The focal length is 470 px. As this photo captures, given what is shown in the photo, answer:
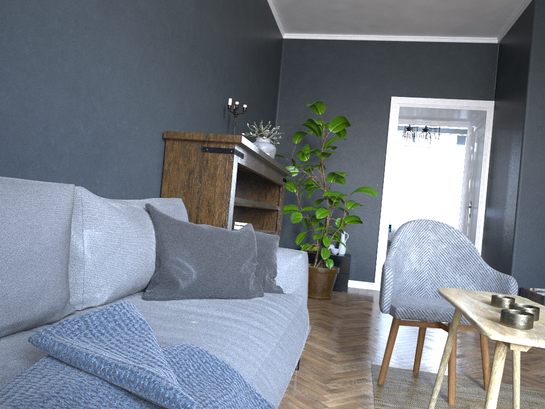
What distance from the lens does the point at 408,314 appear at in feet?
6.84

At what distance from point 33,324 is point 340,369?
1.67 m

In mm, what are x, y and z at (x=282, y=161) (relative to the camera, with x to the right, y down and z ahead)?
(121, -619, 5794)

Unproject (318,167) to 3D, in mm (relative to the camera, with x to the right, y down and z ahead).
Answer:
(456, -446, 4727)

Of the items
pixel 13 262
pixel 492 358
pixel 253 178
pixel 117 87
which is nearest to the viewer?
pixel 13 262

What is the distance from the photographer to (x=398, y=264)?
238 centimetres

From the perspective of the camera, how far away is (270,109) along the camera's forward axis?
17.9ft

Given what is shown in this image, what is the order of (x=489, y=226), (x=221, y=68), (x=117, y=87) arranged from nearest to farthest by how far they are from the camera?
(x=117, y=87), (x=221, y=68), (x=489, y=226)

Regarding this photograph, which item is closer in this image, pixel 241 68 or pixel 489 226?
pixel 241 68

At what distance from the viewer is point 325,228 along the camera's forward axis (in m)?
4.43

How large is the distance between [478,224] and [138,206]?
4.56m

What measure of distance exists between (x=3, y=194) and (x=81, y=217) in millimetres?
364

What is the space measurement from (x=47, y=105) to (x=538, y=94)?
413cm

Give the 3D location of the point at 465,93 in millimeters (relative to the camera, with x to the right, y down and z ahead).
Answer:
(2225, -1357, 5427)

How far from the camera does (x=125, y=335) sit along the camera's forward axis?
37.1 inches

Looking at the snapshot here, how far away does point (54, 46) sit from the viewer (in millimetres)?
1694

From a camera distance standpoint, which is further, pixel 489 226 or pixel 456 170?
pixel 456 170

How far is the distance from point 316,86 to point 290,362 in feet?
15.6

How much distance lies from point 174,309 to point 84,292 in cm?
28

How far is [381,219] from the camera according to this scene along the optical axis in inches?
218

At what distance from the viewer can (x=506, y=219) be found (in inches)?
177

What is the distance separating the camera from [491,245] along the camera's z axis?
194 inches

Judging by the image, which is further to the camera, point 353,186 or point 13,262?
point 353,186
